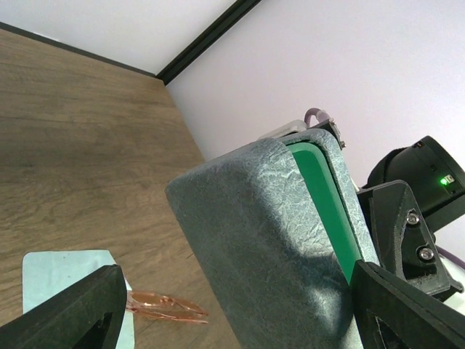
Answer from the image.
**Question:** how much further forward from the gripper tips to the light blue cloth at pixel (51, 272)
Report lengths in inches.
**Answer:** 6.9

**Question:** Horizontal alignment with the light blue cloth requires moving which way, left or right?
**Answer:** left

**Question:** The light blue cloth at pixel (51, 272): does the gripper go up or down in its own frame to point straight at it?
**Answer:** down

